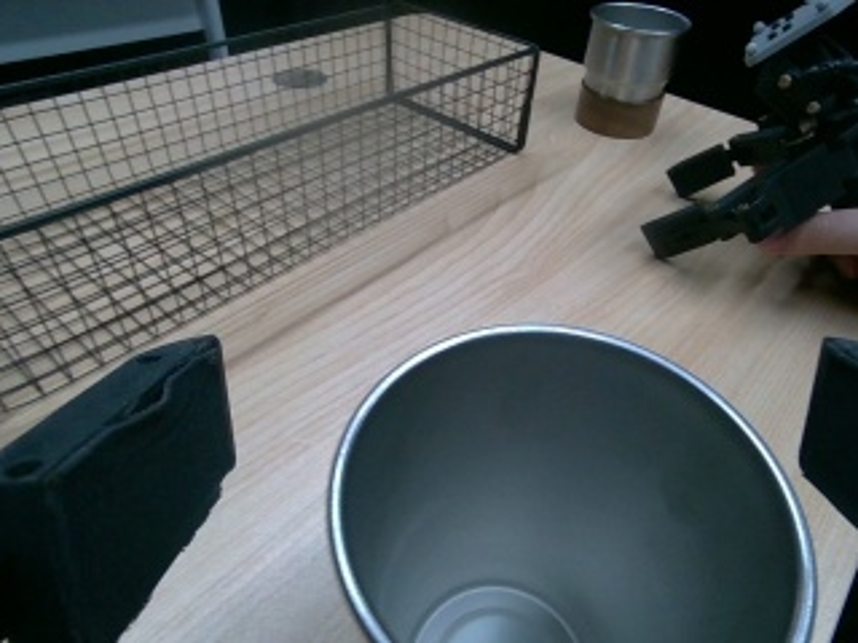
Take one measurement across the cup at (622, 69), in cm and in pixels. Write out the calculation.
Real size ≈ 6.4 cm
Edge pixels: (586, 64), (668, 76)
Size in the image = sqrt((668 - 586)^2 + (76 - 64)^2) = 83 px
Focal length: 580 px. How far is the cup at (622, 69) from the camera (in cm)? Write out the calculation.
Depth = focal length * real size / size in the image = 580 * 6.4 / 83 = 44.7 cm
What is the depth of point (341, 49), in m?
0.594
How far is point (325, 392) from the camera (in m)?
0.262
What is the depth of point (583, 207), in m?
0.394
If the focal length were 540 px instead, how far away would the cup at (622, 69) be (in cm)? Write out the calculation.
Depth = focal length * real size / size in the image = 540 * 6.4 / 83 = 41.6 cm
